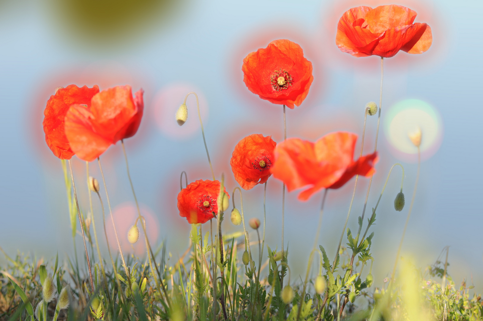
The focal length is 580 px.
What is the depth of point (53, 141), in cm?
48.6
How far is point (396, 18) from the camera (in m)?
0.50
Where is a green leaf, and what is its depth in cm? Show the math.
Position in the image: (23, 297)
Endpoints: (9, 277), (33, 314)
Apparent span = sqrt((33 - 9)^2 + (314 - 277)^2) = 44 px
Physical span ≈ 3.5 cm
Depth = focal length * physical span / apparent span = 580 * 3.5 / 44 = 46.1 cm
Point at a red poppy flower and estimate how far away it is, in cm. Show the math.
Position in the image: (320, 162)
Endpoints: (271, 169), (377, 157)
Apparent span = sqrt((377 - 271)^2 + (169 - 157)^2) = 107 px
Physical span ≈ 6.8 cm
Depth = focal length * physical span / apparent span = 580 * 6.8 / 107 = 36.9 cm
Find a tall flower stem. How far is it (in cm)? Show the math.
Position in the image: (142, 220)
Endpoints: (122, 139), (160, 291)
Apparent span = sqrt((160 - 122)^2 + (291 - 139)^2) = 157 px
Physical span ≈ 12.1 cm
Depth = focal length * physical span / apparent span = 580 * 12.1 / 157 = 44.7 cm
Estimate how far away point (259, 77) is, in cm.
50.2
